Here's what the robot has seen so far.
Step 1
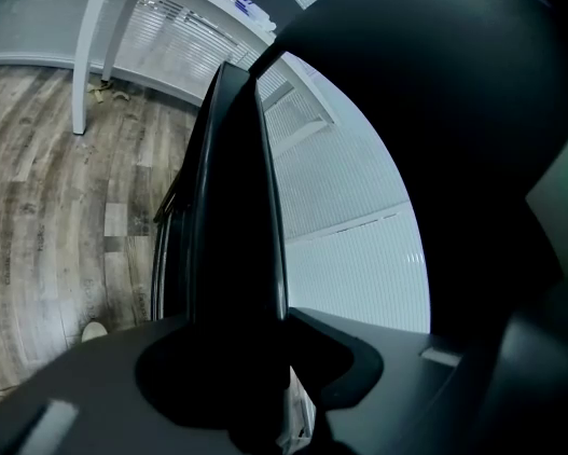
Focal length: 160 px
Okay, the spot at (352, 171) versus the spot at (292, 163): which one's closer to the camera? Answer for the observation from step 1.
spot at (352, 171)
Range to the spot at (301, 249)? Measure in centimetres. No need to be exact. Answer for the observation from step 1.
108
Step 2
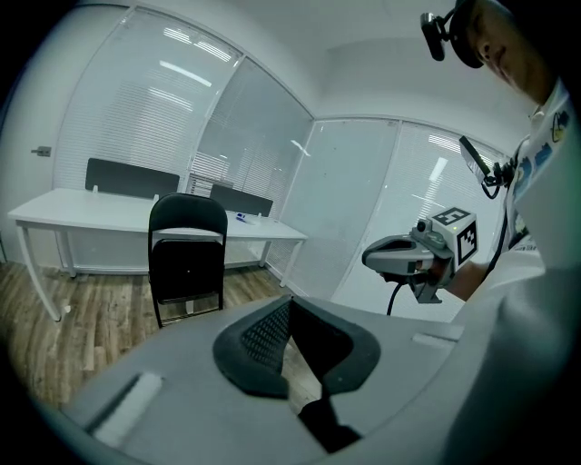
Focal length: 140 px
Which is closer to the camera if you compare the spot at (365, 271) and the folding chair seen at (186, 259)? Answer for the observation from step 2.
folding chair seen at (186, 259)
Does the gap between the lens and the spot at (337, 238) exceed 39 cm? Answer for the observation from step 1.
Yes.
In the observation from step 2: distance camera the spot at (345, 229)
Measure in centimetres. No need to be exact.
137
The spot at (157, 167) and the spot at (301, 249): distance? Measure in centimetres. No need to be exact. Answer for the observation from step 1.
99
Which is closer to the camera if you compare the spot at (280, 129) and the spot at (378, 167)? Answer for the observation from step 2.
spot at (378, 167)
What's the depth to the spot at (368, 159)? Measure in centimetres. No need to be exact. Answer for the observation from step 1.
84
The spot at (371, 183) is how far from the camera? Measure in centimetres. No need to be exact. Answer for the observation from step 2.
122
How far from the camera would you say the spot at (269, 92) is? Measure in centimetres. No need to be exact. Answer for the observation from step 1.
110
